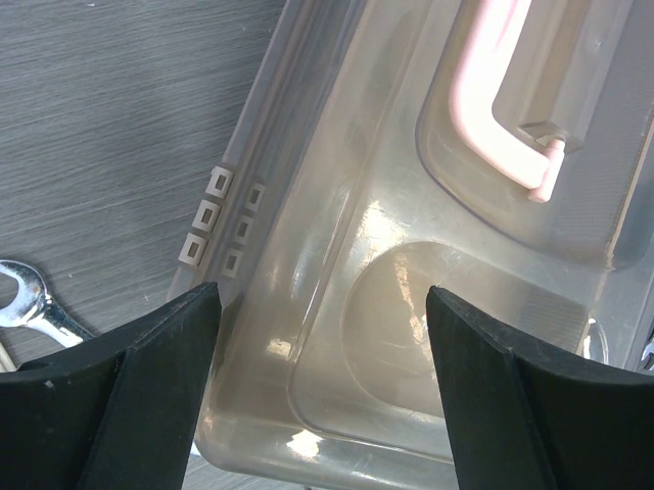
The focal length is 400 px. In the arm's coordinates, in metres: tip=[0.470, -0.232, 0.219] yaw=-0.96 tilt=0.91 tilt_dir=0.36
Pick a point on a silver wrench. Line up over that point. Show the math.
Silver wrench: pixel (35, 310)
Going straight down, the gripper lands at: (251, 262)
Offset right in the picture ≈ -0.156 m
Offset up in the picture ≈ -0.034 m
Picture right, in the arm's axes = (cos(yaw), sin(yaw)) = (cos(-0.96), sin(-0.96)) = (0.574, -0.819)
Picture up, in the arm's axes = (-sin(yaw), cos(yaw)) = (0.819, 0.574)
Move = offset right × picture right + offset up × picture up = -0.156 × (0.574, -0.819) + (-0.034) × (0.819, 0.574) = (-0.117, 0.108) m
New position = tip + move = (0.470, -0.232) + (-0.117, 0.108) = (0.353, -0.124) m
Length of the move = √((-0.117)² + 0.108²) = 0.159 m
Lined up to begin with (within 0.02 m)? 0.159 ≥ 0.02, so no
